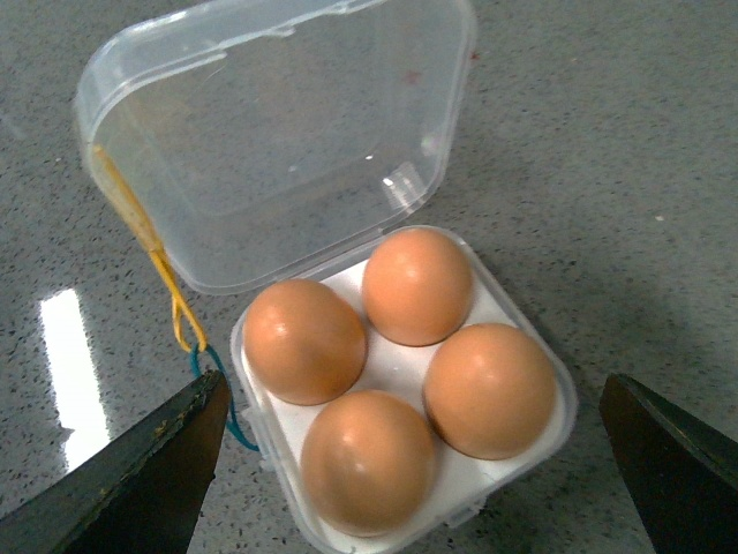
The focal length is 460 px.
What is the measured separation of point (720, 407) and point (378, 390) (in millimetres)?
139

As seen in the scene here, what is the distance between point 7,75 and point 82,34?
6.2 centimetres

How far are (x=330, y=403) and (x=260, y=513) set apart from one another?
0.065 meters

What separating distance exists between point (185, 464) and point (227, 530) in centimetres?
11.0

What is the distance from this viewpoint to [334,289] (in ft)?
0.581

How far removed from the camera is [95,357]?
206mm

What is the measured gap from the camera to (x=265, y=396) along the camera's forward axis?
6.26 inches

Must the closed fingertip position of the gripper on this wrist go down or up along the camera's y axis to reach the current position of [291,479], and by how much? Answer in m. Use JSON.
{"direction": "down", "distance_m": 0.039}

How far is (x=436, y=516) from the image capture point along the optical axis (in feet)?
0.446

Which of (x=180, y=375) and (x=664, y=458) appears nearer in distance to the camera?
(x=664, y=458)

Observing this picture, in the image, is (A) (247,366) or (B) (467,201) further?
(B) (467,201)

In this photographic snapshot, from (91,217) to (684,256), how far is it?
0.307 metres

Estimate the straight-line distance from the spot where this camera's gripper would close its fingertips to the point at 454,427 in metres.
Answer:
0.047

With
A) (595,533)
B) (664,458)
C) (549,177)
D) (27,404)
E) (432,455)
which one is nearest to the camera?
(664,458)

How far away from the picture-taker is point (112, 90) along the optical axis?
0.291ft

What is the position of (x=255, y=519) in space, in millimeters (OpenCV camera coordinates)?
(-43, 89, 172)

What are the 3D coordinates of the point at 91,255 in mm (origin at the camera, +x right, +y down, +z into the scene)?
(-144, -14, 236)

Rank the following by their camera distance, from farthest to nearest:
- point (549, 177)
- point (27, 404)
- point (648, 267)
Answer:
point (549, 177)
point (648, 267)
point (27, 404)

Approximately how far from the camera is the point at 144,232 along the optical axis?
0.390 feet

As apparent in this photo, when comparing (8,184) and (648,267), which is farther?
(8,184)

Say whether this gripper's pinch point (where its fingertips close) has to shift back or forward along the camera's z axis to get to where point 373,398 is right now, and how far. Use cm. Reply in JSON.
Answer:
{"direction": "forward", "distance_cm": 3.7}

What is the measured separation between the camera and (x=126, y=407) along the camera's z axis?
7.59 inches

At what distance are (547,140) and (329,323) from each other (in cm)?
19.0

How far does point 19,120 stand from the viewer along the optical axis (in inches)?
11.81

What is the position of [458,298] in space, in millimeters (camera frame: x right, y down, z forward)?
(30, 5, 158)

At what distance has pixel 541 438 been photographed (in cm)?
14.2

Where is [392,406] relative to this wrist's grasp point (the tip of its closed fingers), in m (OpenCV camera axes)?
(-0.001, 0.014, 0.034)
